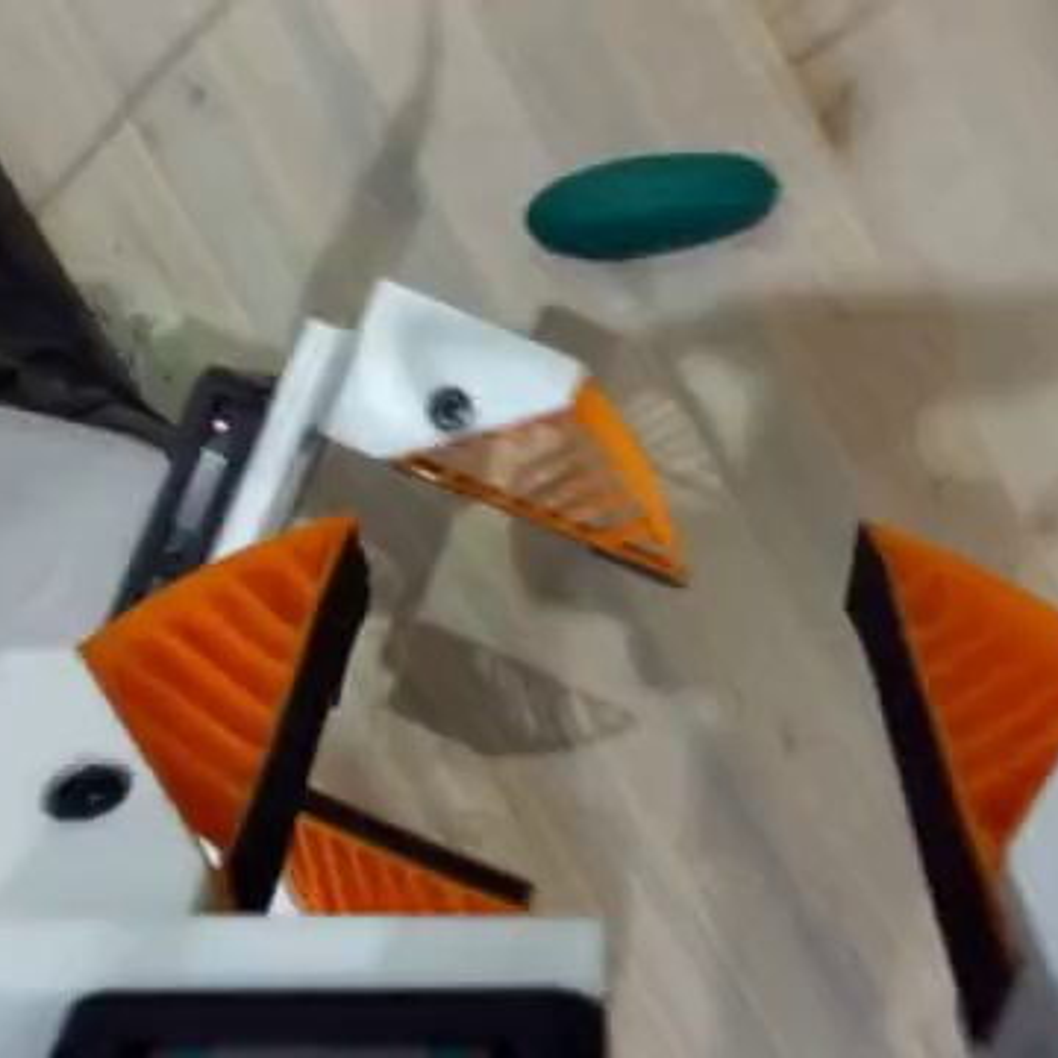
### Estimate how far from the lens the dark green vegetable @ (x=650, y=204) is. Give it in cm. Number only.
38.9

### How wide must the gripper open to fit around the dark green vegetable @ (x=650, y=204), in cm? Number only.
3.5

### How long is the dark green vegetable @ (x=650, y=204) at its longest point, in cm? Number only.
9.3

